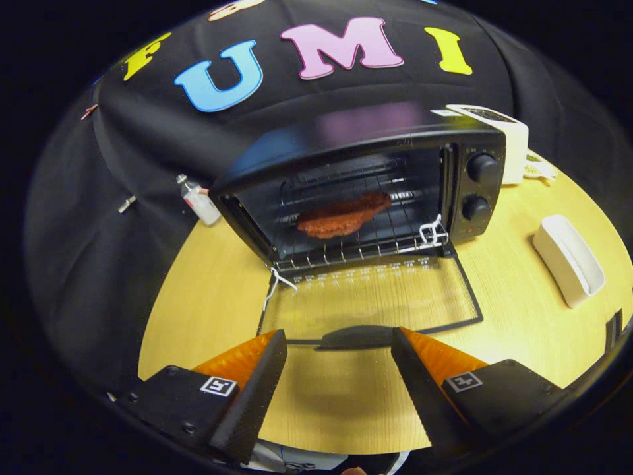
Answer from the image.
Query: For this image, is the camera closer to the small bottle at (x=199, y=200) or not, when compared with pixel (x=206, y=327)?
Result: no
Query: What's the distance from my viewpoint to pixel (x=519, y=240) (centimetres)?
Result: roughly 22.2 centimetres
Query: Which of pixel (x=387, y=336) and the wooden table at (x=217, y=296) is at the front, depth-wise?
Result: pixel (x=387, y=336)
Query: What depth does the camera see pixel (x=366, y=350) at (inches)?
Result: roughly 8.4 inches
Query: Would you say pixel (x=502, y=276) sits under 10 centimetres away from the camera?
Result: no
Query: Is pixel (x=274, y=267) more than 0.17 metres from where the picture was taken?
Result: yes
